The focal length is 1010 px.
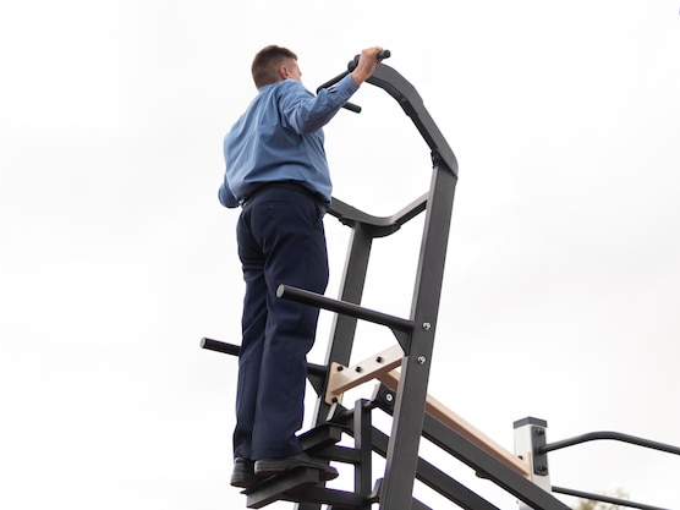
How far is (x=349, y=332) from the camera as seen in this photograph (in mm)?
3703

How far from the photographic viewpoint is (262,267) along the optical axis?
3.35 m

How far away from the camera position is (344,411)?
134 inches

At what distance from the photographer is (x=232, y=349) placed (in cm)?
336

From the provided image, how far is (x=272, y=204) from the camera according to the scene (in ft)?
10.4

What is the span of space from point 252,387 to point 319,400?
425 mm

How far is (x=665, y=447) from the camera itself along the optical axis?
4.34 meters

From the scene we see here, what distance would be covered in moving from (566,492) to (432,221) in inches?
67.4

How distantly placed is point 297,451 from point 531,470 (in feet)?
4.51

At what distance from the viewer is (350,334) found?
370 cm

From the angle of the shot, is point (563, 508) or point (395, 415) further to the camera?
point (563, 508)

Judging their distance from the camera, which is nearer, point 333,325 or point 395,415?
point 395,415

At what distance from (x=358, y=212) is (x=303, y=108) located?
2.89 feet

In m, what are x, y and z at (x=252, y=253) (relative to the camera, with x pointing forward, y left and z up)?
(3.35, 0.29, 0.00)

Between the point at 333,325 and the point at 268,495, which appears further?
the point at 333,325

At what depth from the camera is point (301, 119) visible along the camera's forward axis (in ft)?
10.2

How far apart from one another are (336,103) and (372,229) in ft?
3.40

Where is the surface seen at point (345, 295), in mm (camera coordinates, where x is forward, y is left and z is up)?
(3809, -21, -153)

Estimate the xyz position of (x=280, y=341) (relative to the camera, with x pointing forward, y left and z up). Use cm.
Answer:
(302, 18, -26)

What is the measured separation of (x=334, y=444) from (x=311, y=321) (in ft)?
1.24

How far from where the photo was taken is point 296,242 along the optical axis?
3139mm
